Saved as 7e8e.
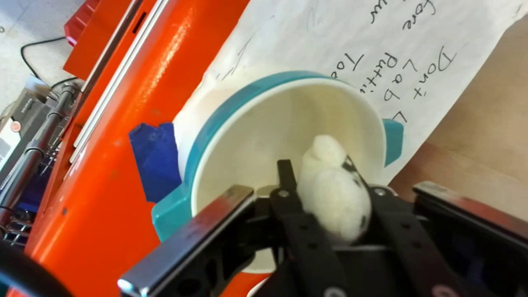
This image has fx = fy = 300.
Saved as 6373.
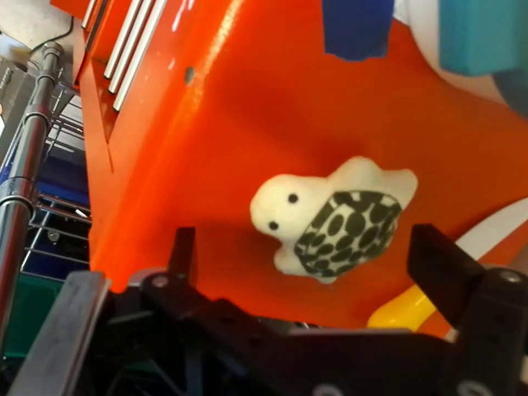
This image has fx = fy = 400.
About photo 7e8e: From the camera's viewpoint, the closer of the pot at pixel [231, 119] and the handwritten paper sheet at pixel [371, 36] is the pot.
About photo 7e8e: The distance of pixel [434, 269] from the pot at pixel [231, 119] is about 9.8cm.
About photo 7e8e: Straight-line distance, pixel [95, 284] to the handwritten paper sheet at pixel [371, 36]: 27.1cm.
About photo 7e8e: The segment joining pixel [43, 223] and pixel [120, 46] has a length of 29.8cm.
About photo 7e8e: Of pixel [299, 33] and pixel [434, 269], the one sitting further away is pixel [299, 33].
